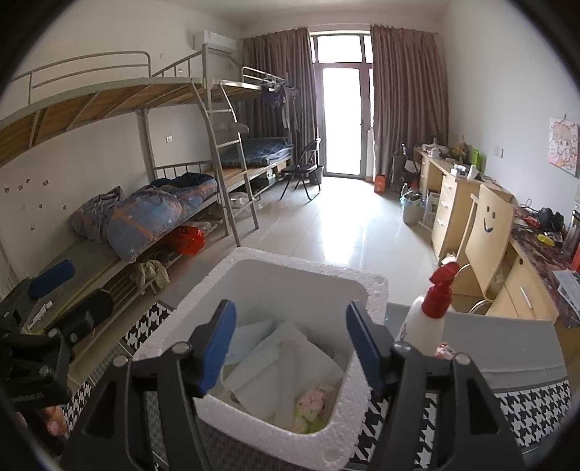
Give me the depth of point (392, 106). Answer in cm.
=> 250
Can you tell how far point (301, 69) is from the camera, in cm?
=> 259
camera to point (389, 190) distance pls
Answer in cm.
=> 298
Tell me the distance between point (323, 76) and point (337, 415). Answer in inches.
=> 152
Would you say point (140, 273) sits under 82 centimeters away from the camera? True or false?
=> false
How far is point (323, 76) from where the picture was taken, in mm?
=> 2716
